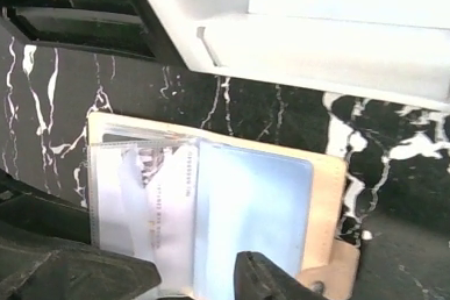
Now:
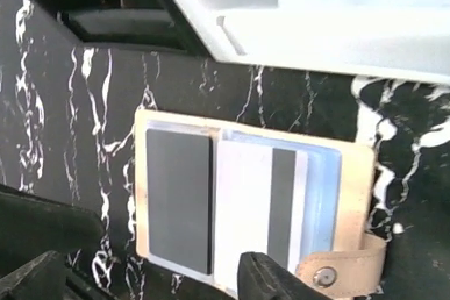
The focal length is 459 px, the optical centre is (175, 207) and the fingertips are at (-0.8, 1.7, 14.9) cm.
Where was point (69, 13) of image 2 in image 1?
[16, 8]
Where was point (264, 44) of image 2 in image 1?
[245, 57]
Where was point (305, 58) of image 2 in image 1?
[284, 72]
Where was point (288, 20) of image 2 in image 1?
[271, 34]
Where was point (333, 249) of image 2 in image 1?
[305, 256]
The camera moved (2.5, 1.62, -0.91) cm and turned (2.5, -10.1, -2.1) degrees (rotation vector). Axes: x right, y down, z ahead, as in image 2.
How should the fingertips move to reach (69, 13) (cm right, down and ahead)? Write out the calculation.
In image 1: (16, 8)
Lens distortion: small
With the camera's turn undone = (16, 8) rotated by (-2.5, 10.1, 2.1) degrees = (111, 35)
Shift in x = 111 - 69 = 42 px
Pixels from centre = 111 - 175 = -64 px
Depth = (focal length · move right - pixels from centre · move ahead) / shift = (459 · 2.5 - (-64) · (-0.91)) / 42 = (1147.5 - 58.24) / 42 = 1089.26 / 42 = 25.9 cm
Right of the camera = (x - centre x) · depth / focal length = (69 - 175) · 25.9 / 459 = -6.0 cm
Down from the camera = (y - centre y) · depth / focal length = (13 - 207) · 25.9 / 459 = -10.9 cm
From the fingertips = (right, down, depth) - fingertips = (-6.0, -10.9, 25.9) - (-0.8, 1.7, 14.9) = (-5.2, -12.6, 11.0) cm
Is that point where the fingertips would close? no
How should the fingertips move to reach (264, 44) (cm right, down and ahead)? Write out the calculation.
In image 1: (245, 57)
Lens distortion: small
With the camera's turn undone = (245, 57) rotated by (-2.5, 10.1, 2.1) degrees = (335, 77)
Shift in x = 335 - 264 = 71 px
Pixels from centre = 335 - 175 = 160 px
Depth = (focal length · move right - pixels from centre · move ahead) / shift = (459 · 2.5 - 160 · (-0.91)) / 71 = (1147.5 - (-145.6)) / 71 = 1293.1 / 71 = 18.2 cm
Right of the camera = (x - centre x) · depth / focal length = (264 - 175) · 18.2 / 459 = 3.5 cm
Down from the camera = (y - centre y) · depth / focal length = (44 - 207) · 18.2 / 459 = -6.5 cm
From the fingertips = (right, down, depth) - fingertips = (3.5, -6.5, 18.2) - (-0.8, 1.7, 14.9) = (4.3, -8.2, 3.3) cm
Is that point where the fingertips would close? no
